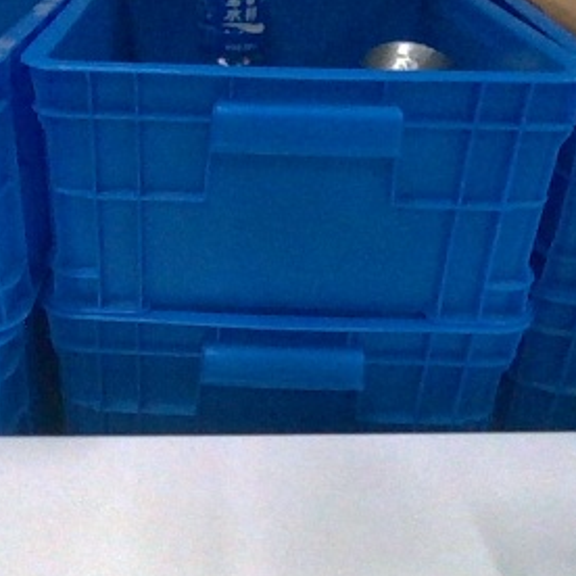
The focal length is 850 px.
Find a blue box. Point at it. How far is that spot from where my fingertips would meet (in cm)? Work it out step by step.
Where the fingertips would meet: pixel (264, 510), depth ≈ 10.0 cm
Blue box: pixel (299, 184), depth ≈ 48.7 cm
Forward = object depth - fingertip depth = 48.7 - 10.0 = 38.7 cm
Right of the fingertips ≈ 5.4 cm
Down from the fingertips ≈ -10.1 cm
Total distance = sqrt(forward^2 + right^2 + down^2) = sqrt(38.7^2 + 5.4^2 + (-10.1)^2) = 40.4 cm
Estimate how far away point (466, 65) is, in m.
0.655
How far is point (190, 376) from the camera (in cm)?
55.8
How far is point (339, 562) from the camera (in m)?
0.433
